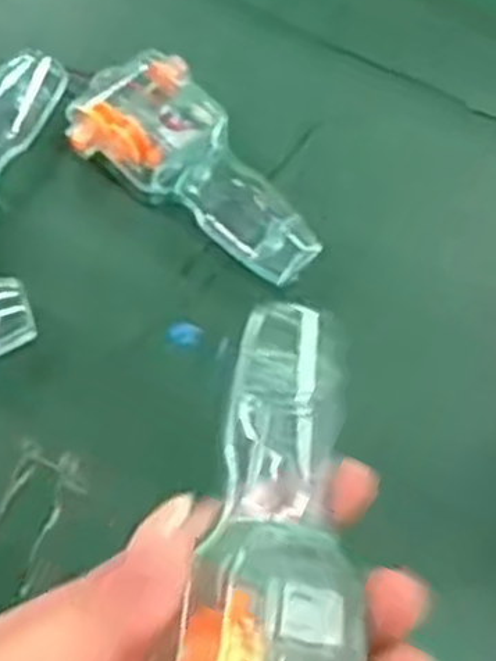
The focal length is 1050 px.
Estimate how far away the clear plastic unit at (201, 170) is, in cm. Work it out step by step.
Edges: (85, 87), (322, 249)
Actual span ≈ 12.7 cm
Span in pixels = √((322 − 85)² + (249 − 87)²) = 287 px
Depth = focal length × actual span / span in pixels = 1050 × 12.7 / 287 = 46.5 cm
